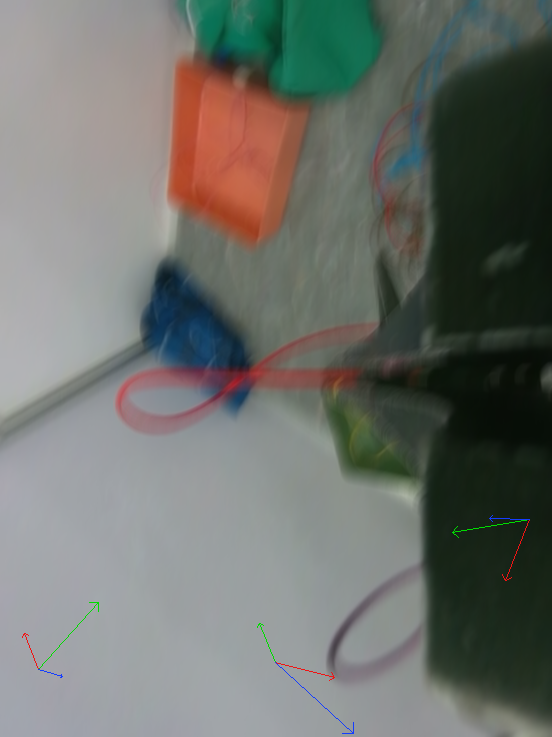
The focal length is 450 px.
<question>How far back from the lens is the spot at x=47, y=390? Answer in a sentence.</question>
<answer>Judging by eye, the spot at x=47, y=390 is 818 mm from the camera.</answer>
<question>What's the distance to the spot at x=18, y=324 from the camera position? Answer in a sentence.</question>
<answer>The spot at x=18, y=324 lies at roughly 684 mm from the camera.</answer>
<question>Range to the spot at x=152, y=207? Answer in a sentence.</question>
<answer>The camera is separated from the spot at x=152, y=207 by 782 mm.</answer>
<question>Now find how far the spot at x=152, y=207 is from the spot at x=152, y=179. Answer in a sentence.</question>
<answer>A straight line from the spot at x=152, y=179 to the spot at x=152, y=207 would be 52 mm long.</answer>
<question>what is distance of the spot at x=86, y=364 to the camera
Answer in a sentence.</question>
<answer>From the lens, the spot at x=86, y=364 is about 870 mm away.</answer>
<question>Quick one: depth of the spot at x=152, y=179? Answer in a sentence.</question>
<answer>Seen from the camera, the spot at x=152, y=179 lies at a depth of 745 mm.</answer>
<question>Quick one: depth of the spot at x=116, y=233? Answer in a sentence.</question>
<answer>The picture puts the spot at x=116, y=233 at a depth of 746 mm.</answer>
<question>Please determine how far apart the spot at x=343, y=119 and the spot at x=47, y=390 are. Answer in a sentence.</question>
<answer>In the real scene, the spot at x=343, y=119 and the spot at x=47, y=390 are separated by 666 mm, point to point.</answer>
